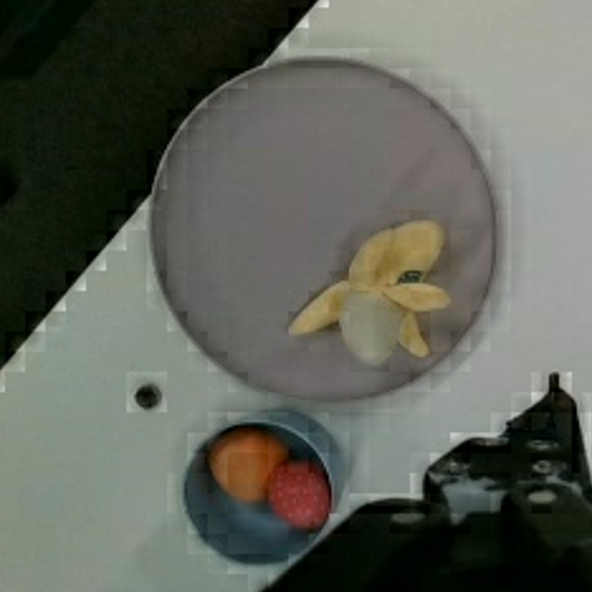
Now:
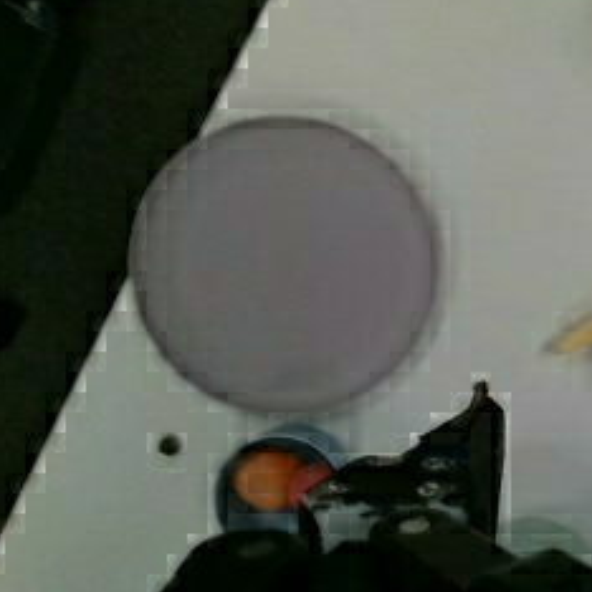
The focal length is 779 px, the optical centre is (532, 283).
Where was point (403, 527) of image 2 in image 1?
on the gripper
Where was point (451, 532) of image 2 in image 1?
on the gripper
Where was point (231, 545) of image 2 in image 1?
on the gripper
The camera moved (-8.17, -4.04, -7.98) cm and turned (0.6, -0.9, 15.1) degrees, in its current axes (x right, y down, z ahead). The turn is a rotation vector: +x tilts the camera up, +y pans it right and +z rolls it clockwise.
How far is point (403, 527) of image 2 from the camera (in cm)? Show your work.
Match in image 1: it moves with the camera, so can't triangulate
Depth ~ 10.3 cm
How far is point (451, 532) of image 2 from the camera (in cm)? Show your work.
Match in image 1: it moves with the camera, so can't triangulate
Depth ~ 10.1 cm
